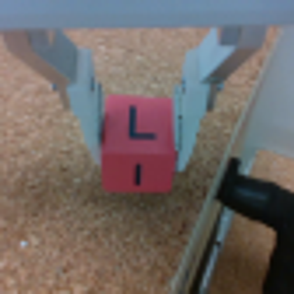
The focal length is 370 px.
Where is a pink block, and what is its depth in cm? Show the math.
Position in the image: (138, 152)
Opposite edges: (103, 143), (173, 143)
Apparent size = 173 − 103 = 70 px
Physical size ≈ 3.3 cm
Distance = focal length × physical size ÷ apparent size = 370 × 3.3 ÷ 70 = 17.4 cm
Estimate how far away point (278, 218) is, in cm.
26.9
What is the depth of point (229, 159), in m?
0.265
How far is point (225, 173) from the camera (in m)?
0.274
